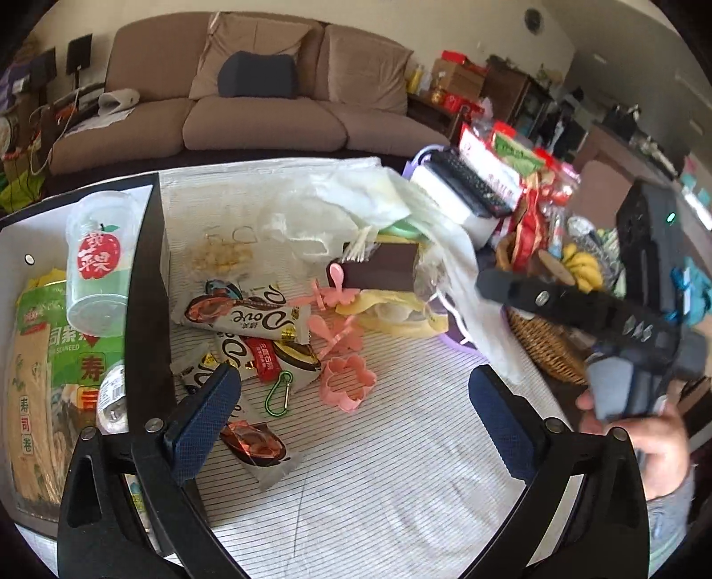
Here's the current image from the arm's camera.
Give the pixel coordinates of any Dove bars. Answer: <242, 314>
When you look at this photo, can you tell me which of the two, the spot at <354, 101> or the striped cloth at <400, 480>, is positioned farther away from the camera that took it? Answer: spot at <354, 101>
